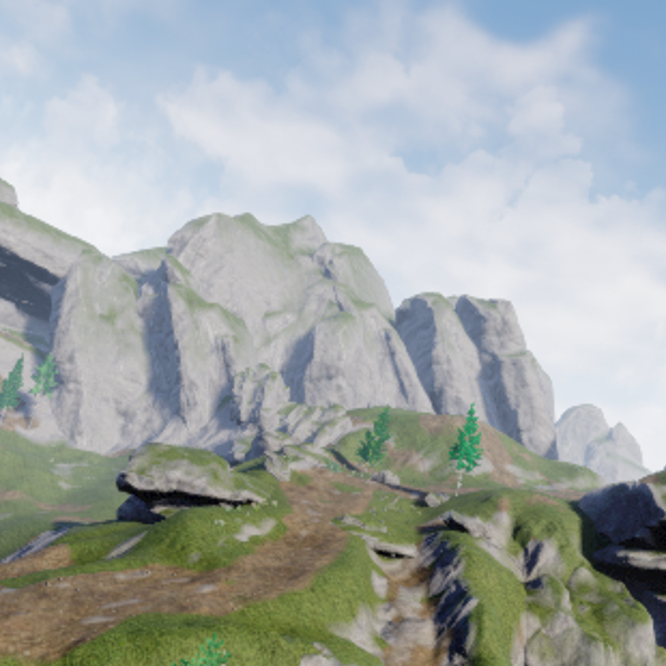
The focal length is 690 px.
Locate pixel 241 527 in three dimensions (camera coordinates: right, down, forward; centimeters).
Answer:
(-726, 1615, 5417)

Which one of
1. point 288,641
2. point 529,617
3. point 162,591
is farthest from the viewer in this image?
point 529,617

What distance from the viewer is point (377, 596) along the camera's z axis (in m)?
49.8

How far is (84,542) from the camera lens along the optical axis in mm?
54300

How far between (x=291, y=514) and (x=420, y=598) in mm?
13994

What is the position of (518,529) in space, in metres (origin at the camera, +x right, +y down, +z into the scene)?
(18.56, 20.10, 65.48)

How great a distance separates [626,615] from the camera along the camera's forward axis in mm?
53681

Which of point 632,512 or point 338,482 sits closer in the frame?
point 632,512

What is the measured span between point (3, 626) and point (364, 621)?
21858 mm

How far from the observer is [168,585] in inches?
1700

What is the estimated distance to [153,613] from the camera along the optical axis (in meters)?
37.5

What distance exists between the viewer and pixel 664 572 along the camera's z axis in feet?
195

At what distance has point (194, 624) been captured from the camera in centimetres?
3588

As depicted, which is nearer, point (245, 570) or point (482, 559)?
point (245, 570)

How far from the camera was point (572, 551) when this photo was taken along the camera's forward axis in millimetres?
62477

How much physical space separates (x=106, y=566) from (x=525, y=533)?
3954 cm

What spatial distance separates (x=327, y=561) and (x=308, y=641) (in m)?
11.1

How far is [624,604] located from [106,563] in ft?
138

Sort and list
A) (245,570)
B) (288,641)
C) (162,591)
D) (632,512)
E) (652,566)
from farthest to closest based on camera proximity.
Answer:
(632,512) > (652,566) > (245,570) > (162,591) > (288,641)

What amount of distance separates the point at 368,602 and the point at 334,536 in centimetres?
927

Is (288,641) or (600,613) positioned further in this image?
(600,613)

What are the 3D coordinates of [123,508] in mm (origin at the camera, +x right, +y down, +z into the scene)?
(-20462, 17888, 67043)

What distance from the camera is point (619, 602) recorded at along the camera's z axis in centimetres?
5543
